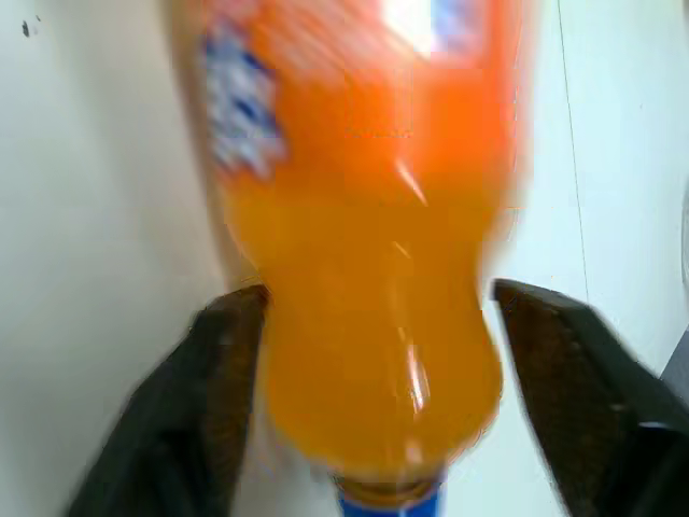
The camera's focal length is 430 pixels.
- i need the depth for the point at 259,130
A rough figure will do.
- 7 cm.
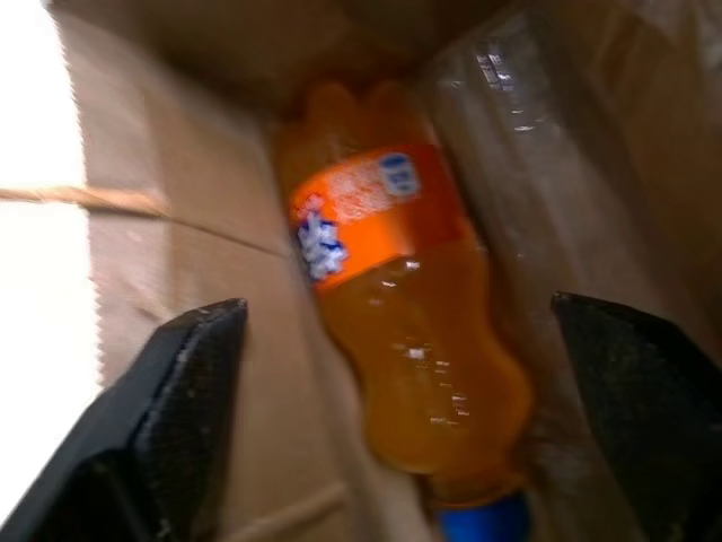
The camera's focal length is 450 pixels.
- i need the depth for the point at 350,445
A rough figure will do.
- 12 cm.
